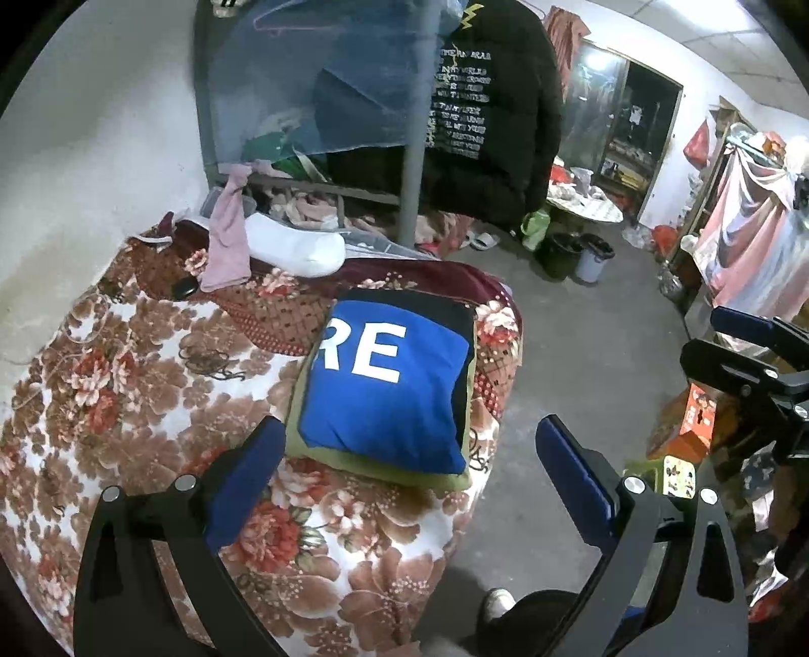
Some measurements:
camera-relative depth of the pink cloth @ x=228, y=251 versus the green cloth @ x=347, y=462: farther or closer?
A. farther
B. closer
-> A.
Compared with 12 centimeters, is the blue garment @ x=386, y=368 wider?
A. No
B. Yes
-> B.
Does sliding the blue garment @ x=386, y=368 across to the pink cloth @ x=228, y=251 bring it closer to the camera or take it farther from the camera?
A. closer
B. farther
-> B.
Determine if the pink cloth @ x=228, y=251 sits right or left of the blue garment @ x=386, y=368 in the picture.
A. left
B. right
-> A.
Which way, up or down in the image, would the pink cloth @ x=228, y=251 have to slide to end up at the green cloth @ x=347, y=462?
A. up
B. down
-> B.
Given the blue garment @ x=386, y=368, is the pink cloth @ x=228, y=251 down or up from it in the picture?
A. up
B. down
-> A.
